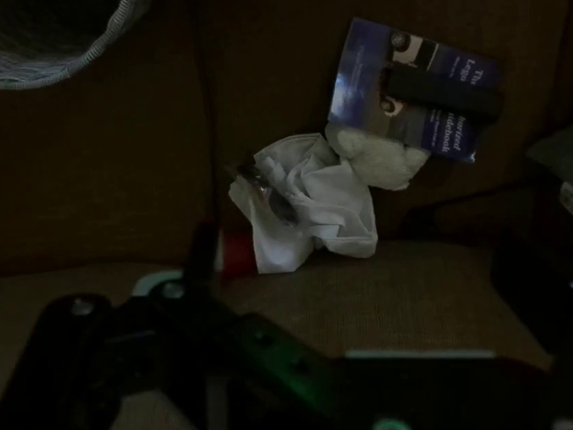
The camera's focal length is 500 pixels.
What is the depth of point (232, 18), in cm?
74.1
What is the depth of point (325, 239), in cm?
74.4
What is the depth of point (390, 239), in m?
0.81
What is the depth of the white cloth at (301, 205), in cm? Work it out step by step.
Physical span ≈ 18.3 cm
Opposite edges: (289, 137), (310, 252)
Span in pixels = √((310 - 289)² + (252 - 137)²) = 117 px
Distance from the camera = focal length · physical span / span in pixels = 500 · 18.3 / 117 = 78.2 cm
